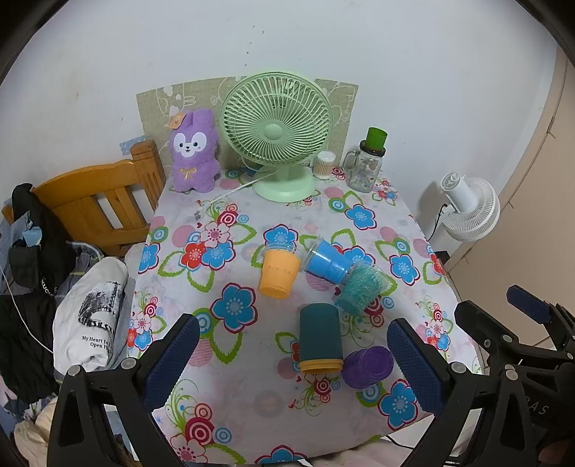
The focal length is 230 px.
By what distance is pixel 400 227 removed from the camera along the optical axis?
0.550 meters

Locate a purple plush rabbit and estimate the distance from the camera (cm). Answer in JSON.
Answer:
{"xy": [194, 151], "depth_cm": 50.6}

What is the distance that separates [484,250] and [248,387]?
1.509 meters

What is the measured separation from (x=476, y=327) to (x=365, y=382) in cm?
23.1

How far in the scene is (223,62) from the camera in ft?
1.380

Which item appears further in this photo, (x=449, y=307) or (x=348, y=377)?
(x=449, y=307)

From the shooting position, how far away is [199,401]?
264mm

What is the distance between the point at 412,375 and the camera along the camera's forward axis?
0.234 feet

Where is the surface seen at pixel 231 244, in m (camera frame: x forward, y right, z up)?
(0.475, -0.121, -0.023)

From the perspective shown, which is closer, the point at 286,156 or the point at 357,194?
the point at 286,156

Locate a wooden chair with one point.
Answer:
(87, 219)

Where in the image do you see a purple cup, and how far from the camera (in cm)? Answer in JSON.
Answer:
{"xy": [367, 366], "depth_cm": 25.5}

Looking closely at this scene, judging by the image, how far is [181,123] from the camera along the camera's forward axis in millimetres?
481

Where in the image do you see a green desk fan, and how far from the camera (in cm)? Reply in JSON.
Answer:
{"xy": [277, 136], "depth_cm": 39.1}

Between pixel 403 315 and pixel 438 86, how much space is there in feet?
2.340

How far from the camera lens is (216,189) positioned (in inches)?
23.39

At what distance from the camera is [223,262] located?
445 mm

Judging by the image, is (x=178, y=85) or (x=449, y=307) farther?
(x=178, y=85)

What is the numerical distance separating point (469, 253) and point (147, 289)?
1.676m

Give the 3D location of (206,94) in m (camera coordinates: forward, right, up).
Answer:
(0.476, -0.207, 0.361)

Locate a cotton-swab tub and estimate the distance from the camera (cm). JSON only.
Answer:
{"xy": [324, 164], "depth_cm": 62.1}

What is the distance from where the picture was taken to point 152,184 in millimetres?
585

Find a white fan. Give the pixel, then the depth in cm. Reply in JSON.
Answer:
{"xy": [470, 206], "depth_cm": 65.0}
